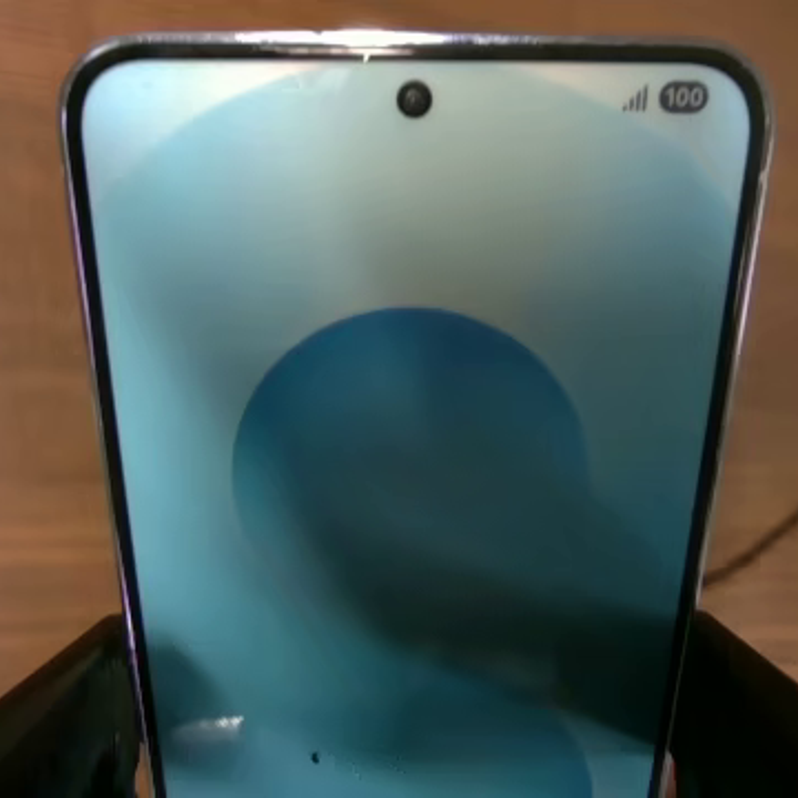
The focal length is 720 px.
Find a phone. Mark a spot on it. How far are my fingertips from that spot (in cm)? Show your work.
Where the fingertips would meet: at (400, 655), depth ~ 9.5 cm
Phone: at (417, 222), depth ~ 7.7 cm
Forward = object depth - fingertip depth = 7.7 - 9.5 = -1.8 cm
Right of the fingertips ~ 0.2 cm
Down from the fingertips ~ -5.3 cm
Distance = sqrt(forward**2 + right**2 + down**2) = sqrt((-1.8)**2 + 0.2**2 + (-5.3)**2) = 5.6 cm
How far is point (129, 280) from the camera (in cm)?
7.8
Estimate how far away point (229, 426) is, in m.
0.083
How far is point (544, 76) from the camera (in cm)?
7.3
